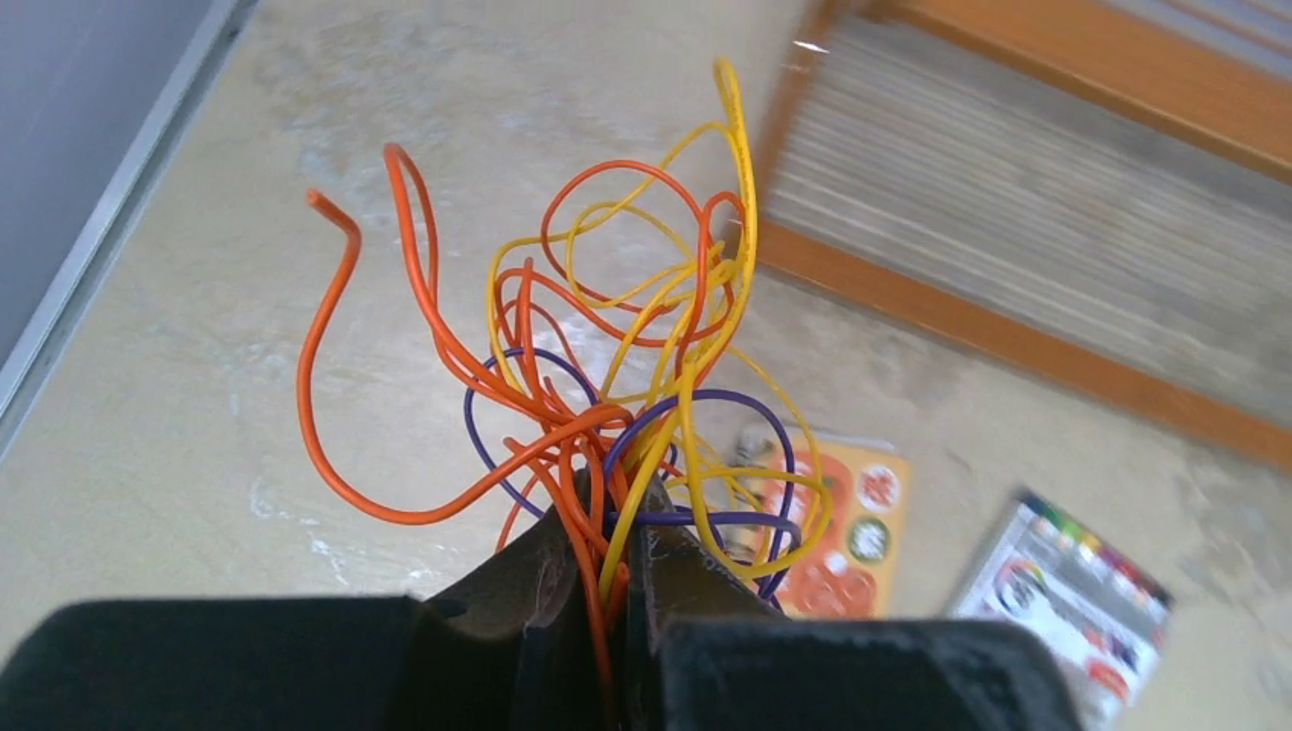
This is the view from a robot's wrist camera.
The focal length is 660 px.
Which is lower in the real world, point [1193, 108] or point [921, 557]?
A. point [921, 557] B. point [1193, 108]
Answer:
A. point [921, 557]
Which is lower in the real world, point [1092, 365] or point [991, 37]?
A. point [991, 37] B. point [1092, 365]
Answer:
B. point [1092, 365]
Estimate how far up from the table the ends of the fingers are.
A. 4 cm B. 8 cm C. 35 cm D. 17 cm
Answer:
D. 17 cm
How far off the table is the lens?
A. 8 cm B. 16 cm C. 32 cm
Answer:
C. 32 cm
